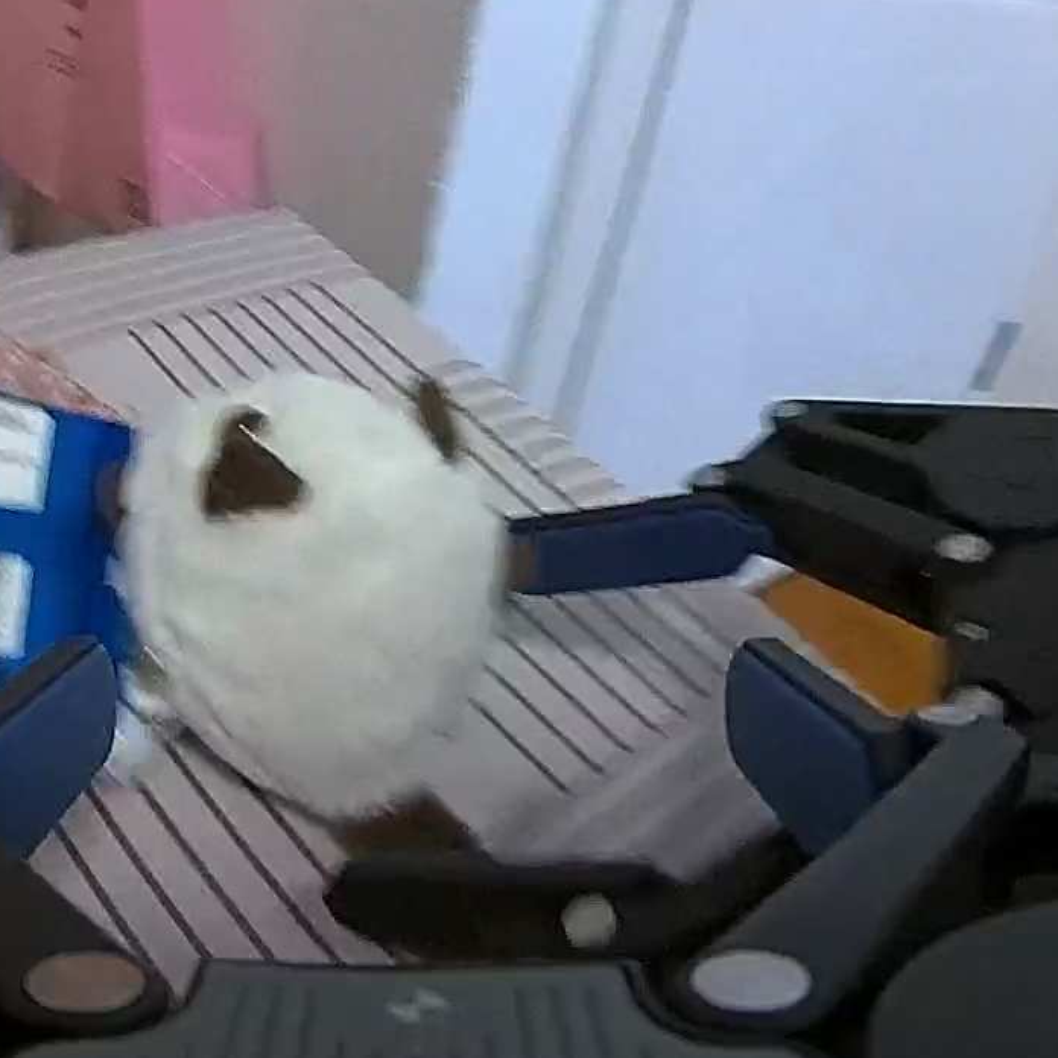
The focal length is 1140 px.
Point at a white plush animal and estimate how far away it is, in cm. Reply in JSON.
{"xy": [315, 551], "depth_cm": 19.7}
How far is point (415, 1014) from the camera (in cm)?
5.7
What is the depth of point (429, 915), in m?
0.156
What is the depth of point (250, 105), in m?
0.710
